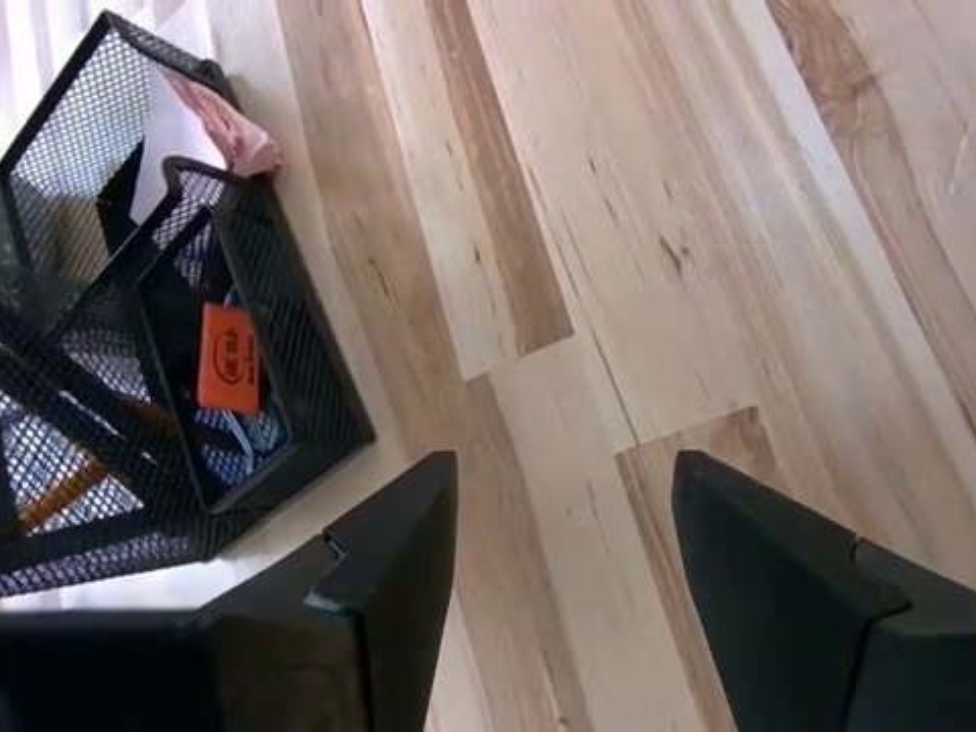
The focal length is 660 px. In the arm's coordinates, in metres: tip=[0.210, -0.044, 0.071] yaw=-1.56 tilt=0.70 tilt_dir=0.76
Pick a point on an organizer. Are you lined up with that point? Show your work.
Organizer: pixel (78, 409)
Where the gripper would land if lowered straight down: (714, 478)
Offset right in the picture ≈ -0.190 m
Offset up in the picture ≈ 0.023 m
Picture right, in the arm's axes = (cos(yaw), sin(yaw)) = (cos(-1.56), sin(-1.56)) = (0.011, -1.000)
Picture up, in the arm's axes = (-sin(yaw), cos(yaw)) = (1.000, 0.011)
Move = offset right × picture right + offset up × picture up = -0.190 × (0.011, -1.000) + 0.023 × (1.000, 0.011) = (0.021, 0.190) m
New position = tip + move = (0.210, -0.044) + (0.021, 0.190) = (0.231, 0.146) m
Length of the move = √(0.021² + 0.190²) = 0.191 m
Lined up (within 0.02 m)? 0.191 ≥ 0.02, so no
